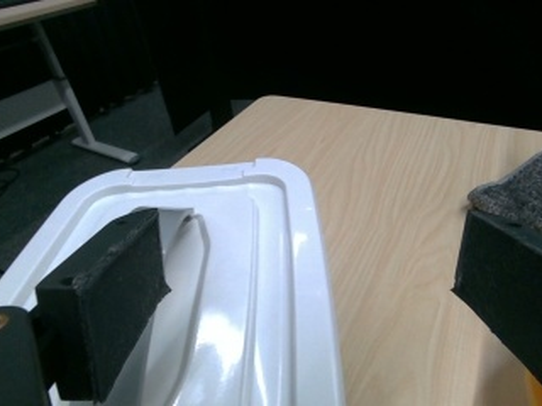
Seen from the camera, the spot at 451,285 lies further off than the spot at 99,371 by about twenty-five centimetres.
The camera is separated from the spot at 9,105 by one hundred seventy-three centimetres.
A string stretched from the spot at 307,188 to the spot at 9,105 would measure two hundred centimetres.
